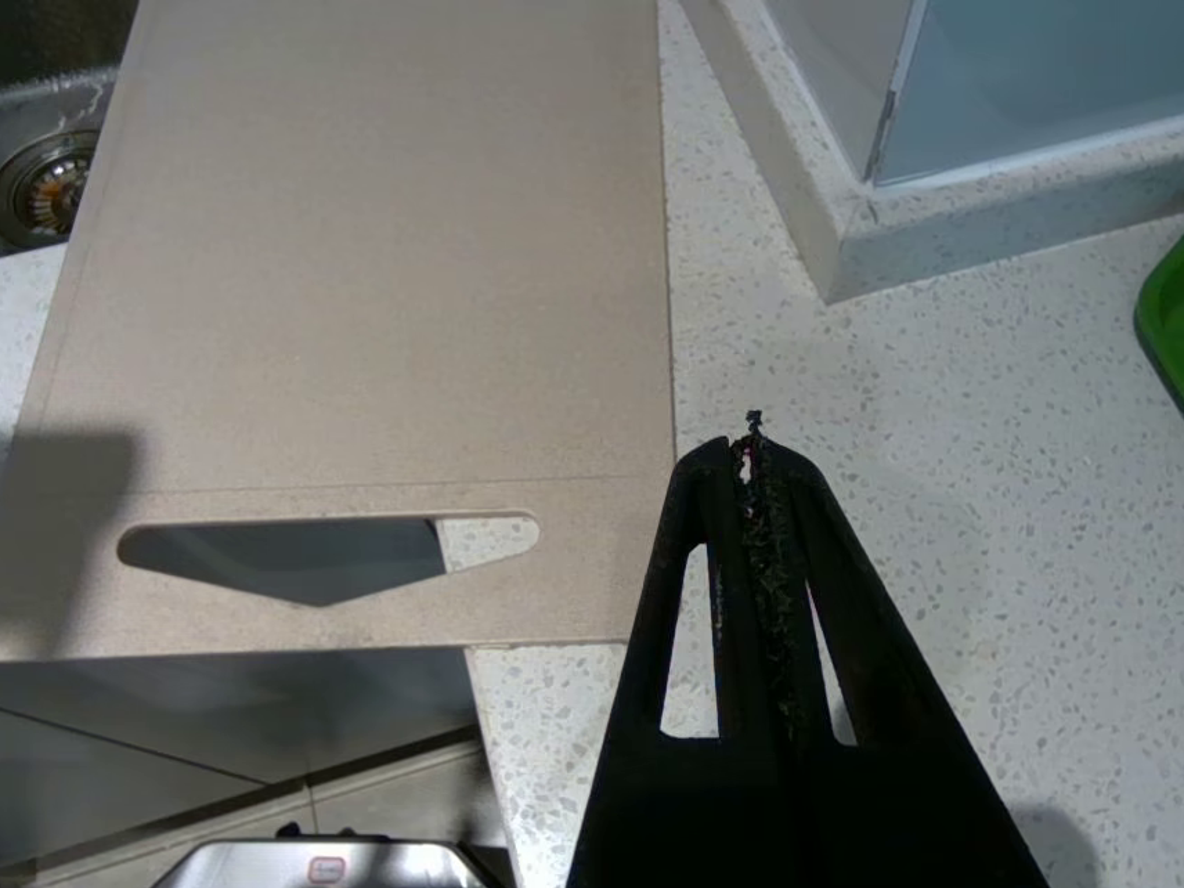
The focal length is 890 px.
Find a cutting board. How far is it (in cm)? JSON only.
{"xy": [357, 336], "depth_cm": 35.2}
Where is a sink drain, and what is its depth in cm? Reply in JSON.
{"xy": [38, 184], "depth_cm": 71.9}
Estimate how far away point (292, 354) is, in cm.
34.9
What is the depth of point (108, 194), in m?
0.384
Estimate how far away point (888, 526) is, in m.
0.316
